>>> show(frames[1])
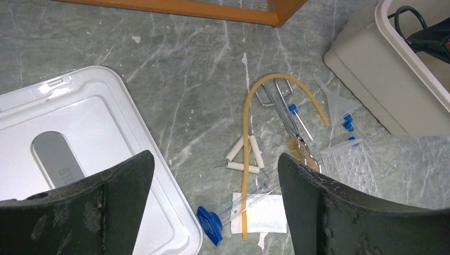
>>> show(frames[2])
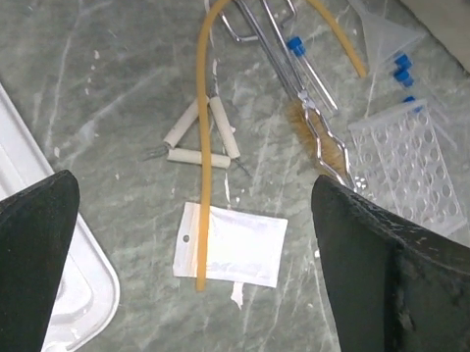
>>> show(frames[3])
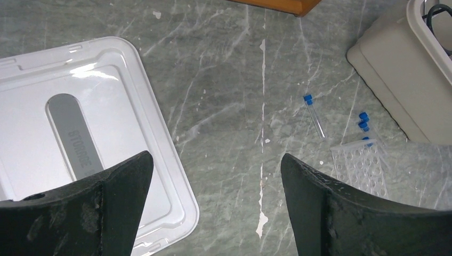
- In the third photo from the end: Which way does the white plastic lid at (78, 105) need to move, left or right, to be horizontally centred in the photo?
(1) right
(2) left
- 1
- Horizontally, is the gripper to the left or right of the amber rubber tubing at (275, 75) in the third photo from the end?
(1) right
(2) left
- 2
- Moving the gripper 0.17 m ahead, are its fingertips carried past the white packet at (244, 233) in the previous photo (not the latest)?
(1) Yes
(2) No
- 1
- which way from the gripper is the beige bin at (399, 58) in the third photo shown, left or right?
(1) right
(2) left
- 1
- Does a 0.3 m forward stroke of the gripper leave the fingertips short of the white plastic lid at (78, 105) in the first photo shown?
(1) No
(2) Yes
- 1
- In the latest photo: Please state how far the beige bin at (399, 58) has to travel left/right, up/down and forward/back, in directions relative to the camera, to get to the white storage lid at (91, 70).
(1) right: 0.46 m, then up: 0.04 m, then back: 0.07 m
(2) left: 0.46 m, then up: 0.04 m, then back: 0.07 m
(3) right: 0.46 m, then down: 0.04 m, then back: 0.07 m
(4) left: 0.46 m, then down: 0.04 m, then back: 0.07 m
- 4
